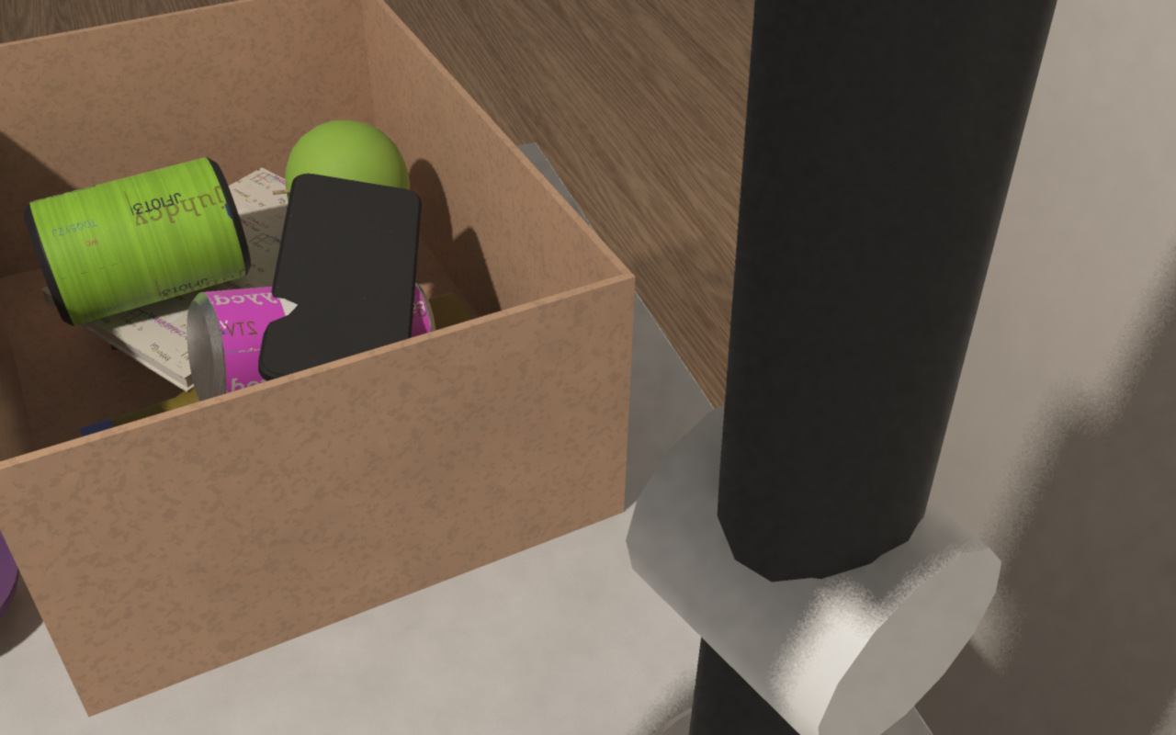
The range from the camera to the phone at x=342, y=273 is 25.2 inches.
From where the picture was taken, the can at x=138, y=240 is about 26.0 inches away.
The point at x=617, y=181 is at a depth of 83.6 inches.
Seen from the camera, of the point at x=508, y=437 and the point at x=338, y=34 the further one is the point at x=338, y=34.
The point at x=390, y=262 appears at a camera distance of 25.8 inches.
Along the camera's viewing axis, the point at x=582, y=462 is 25.2 inches out.
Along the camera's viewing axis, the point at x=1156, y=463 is 29.3 inches out.
